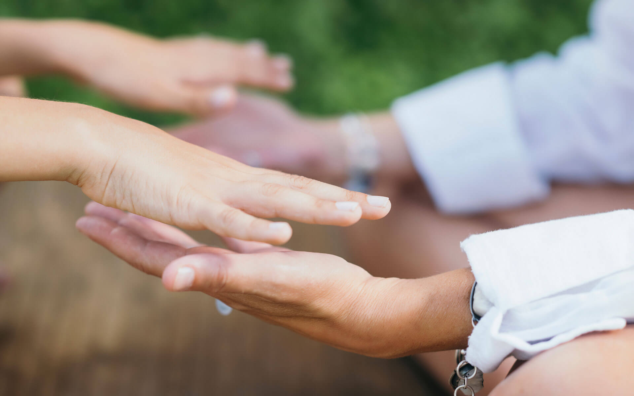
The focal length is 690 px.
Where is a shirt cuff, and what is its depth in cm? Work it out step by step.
Position in the image: (469, 142)
Edges: (432, 85), (510, 206)
Apparent span = √((510 - 432)² + (206 - 85)²) = 144 px
Actual span ≈ 10.1 cm
Depth = focal length × actual span / apparent span = 690 × 10.1 / 144 = 48.4 cm
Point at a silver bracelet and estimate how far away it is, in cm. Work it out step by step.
Position in the image: (359, 150)
Edges: (356, 113), (363, 191)
Apparent span = √((363 - 356)² + (191 - 113)²) = 78 px
Actual span ≈ 5.9 cm
Depth = focal length × actual span / apparent span = 690 × 5.9 / 78 = 52.2 cm
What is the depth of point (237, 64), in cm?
53.0
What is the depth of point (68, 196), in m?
0.586
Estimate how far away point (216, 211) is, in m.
0.302
